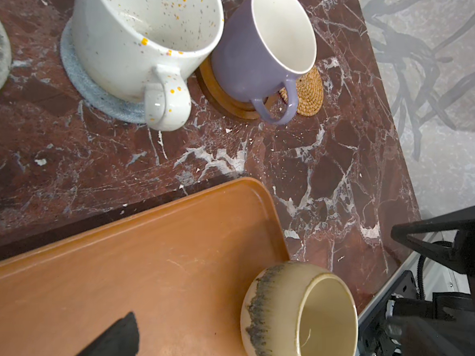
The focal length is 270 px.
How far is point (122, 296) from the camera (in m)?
0.217
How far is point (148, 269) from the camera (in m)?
0.233
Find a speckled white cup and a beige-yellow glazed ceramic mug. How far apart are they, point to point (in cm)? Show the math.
Speckled white cup: pixel (146, 12), depth ~ 24.8 cm
Beige-yellow glazed ceramic mug: pixel (298, 314), depth ~ 21.3 cm
Gap across the image ~ 27.5 cm
Depth gap = 24.8 - 21.3 = 3.5 cm
Total distance = sqrt(gap across the image**2 + depth gap**2) = sqrt(27.5**2 + 3.5**2) = 27.7 cm
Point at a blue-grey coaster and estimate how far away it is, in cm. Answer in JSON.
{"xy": [128, 111], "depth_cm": 24.3}
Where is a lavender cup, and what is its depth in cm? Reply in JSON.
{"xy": [263, 56], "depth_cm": 25.1}
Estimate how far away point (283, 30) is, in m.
0.309
